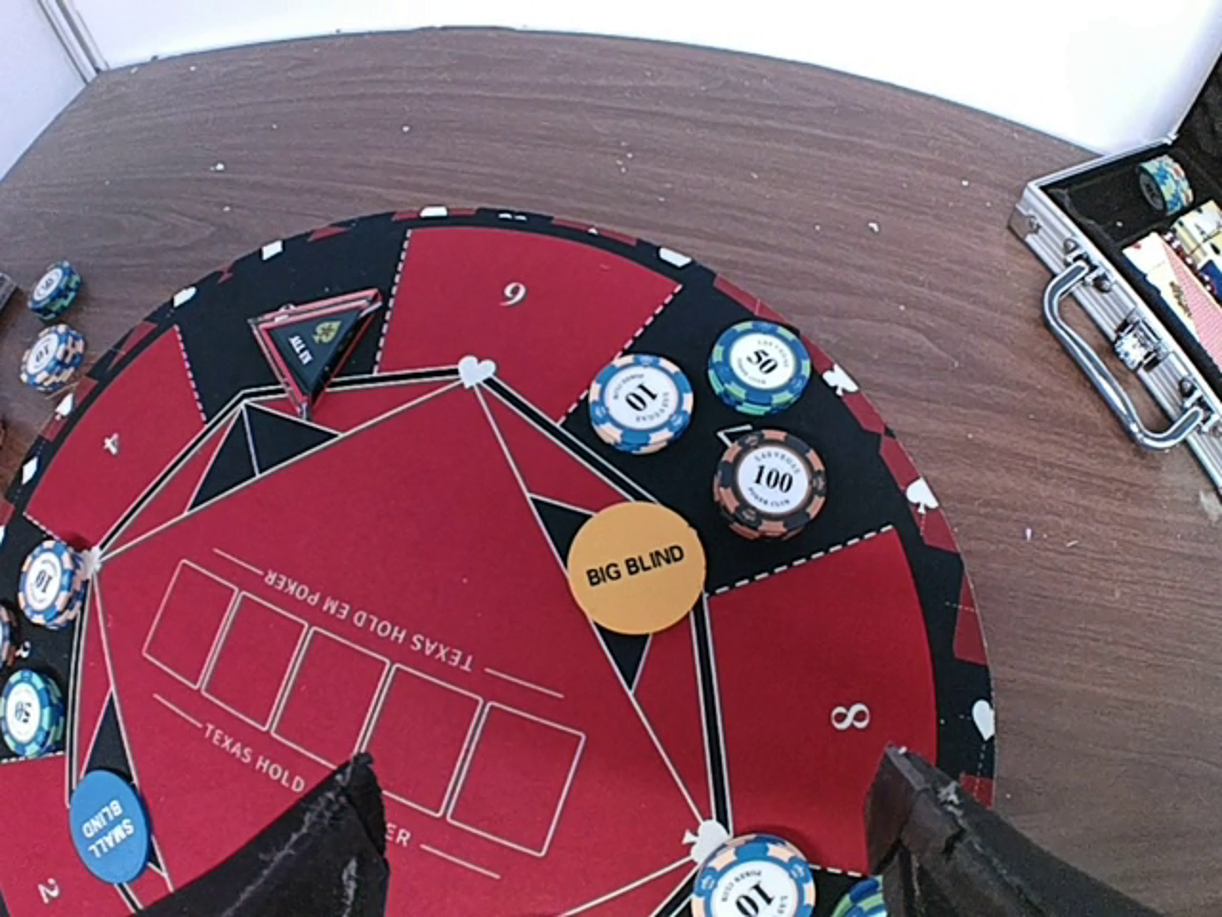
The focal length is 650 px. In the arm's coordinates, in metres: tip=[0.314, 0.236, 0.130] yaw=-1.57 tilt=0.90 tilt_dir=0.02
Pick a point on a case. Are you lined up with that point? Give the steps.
Case: pixel (1089, 218)
Where the gripper would land if lowered vertically: (639, 782)
Error right in the image ~ 0.246 m
Error up in the image ~ 0.236 m
Image right, in the arm's axes = (cos(yaw), sin(yaw)) = (cos(-1.57), sin(-1.57)) = (0.001, -1.000)
Image up, in the arm's axes = (-sin(yaw), cos(yaw)) = (1.000, 0.001)
Move = error right * image right + error up * image up = 0.246 * (0.001, -1.000) + 0.236 * (1.000, 0.001) = (0.236, -0.246) m
Goal = tip + move = (0.314, 0.236) + (0.236, -0.246) = (0.550, -0.010) m
Length of the move = sqrt(0.236**2 + (-0.246)**2) = 0.341 m
Lined up (within 0.02 m)? 0.341 >= 0.02, so no
